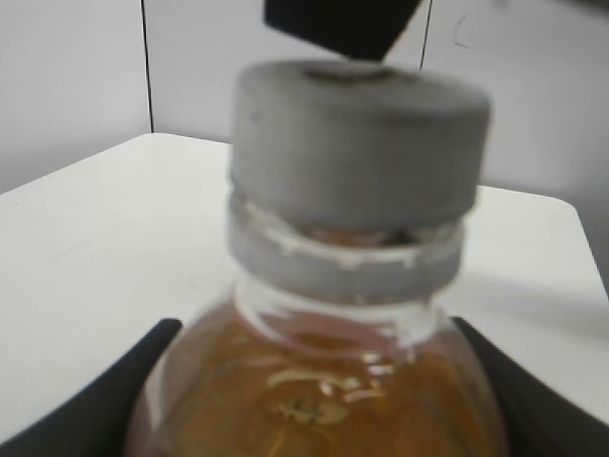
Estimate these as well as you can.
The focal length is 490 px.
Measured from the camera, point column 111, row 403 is 8.6 cm away.
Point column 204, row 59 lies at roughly 62.9 cm from the camera.
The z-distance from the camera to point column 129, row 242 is 41.1 cm.
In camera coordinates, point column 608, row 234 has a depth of 56.1 cm.
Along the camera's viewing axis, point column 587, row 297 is 37.3 cm out.
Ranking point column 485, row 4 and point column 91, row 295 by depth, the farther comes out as point column 485, row 4.
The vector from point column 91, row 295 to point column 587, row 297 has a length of 35.6 cm.
